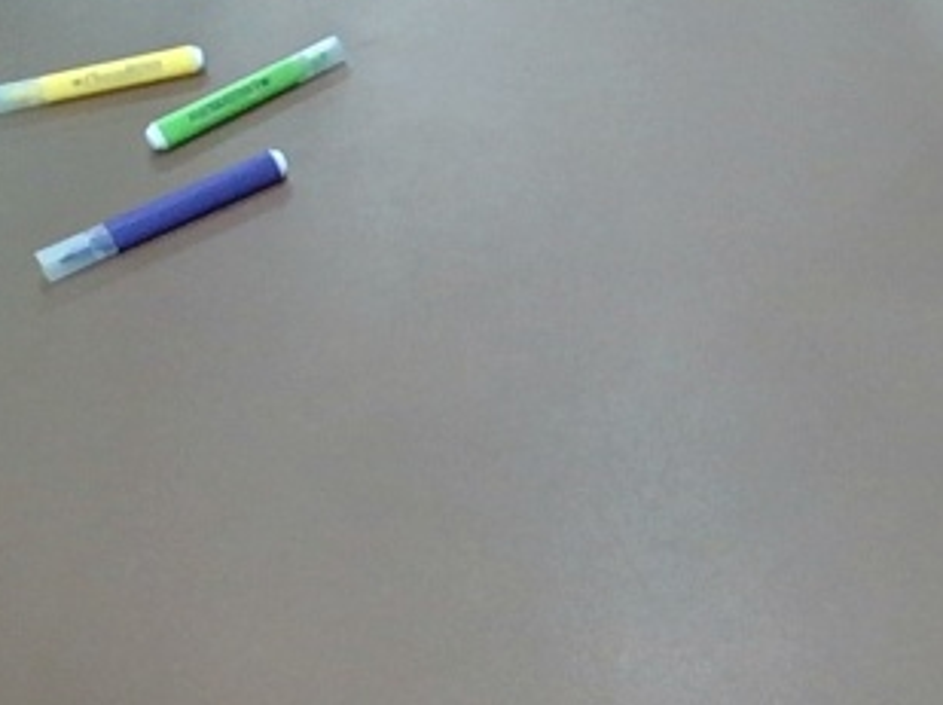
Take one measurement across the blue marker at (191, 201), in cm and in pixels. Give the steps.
Actual size: about 13.1 cm
Endpoints: (40, 268), (286, 160)
Apparent size = sqrt((286 - 40)^2 + (268 - 160)^2) = 269 px
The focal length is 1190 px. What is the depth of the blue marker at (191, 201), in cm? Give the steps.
Distance = focal length * actual size / apparent size = 1190 * 13.1 / 269 = 58.0 cm
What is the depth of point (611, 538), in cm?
40.5
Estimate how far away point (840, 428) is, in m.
0.43
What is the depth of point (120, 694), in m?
0.38
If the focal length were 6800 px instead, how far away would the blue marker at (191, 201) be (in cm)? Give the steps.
Distance = focal length * actual size / apparent size = 6800 * 13.1 / 269 = 331.2 cm
